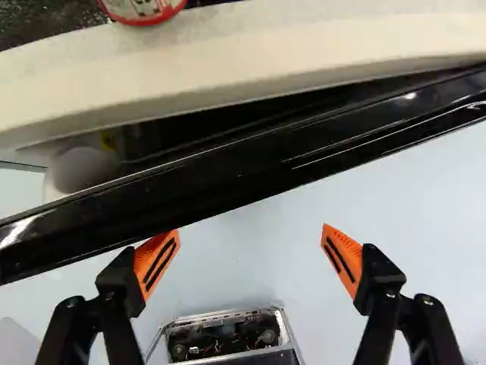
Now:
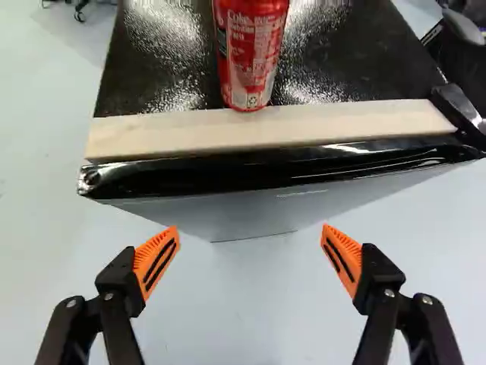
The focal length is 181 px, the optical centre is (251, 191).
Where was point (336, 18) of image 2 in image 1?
out of view
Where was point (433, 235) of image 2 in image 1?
[431, 171]
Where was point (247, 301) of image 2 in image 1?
[242, 246]
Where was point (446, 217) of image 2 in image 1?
[449, 151]
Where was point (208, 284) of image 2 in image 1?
[203, 234]
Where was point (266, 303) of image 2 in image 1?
[260, 245]
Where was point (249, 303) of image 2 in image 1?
[244, 247]
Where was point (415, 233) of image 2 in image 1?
[413, 170]
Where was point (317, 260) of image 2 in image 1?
[309, 204]
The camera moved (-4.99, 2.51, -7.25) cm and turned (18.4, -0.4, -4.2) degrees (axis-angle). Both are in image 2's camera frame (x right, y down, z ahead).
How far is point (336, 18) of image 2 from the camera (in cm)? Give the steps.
In image 1: out of view, so can't triangulate
Estimated depth ~ 28.0 cm
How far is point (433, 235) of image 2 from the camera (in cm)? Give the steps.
In image 1: (431, 171)
Lens distortion: small
Without the rotation = (431, 171) rotated by (-18.4, 0.4, 4.2) degrees = (438, 244)
Parallax in y = 244 - 235 = 9 px, too small to triangulate
Estimated depth ~ 100.4 cm
